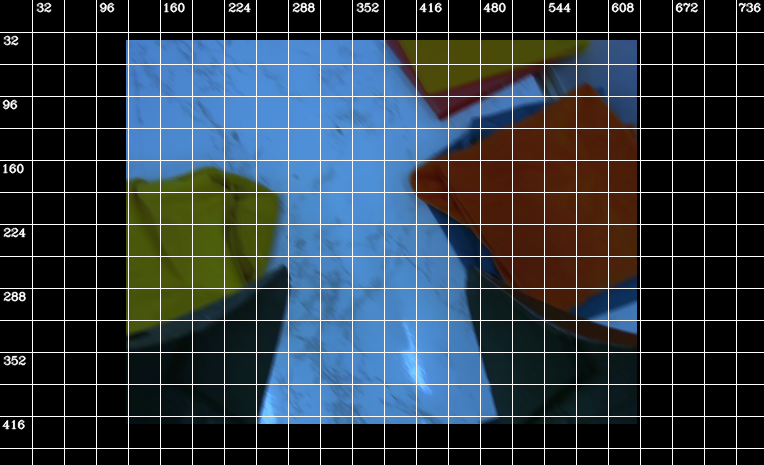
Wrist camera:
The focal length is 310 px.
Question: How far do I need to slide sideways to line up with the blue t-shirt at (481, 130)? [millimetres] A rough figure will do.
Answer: Maybe 113 mm to the right.

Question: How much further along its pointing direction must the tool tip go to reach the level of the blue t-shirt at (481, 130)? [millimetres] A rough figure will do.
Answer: 219 mm or so.

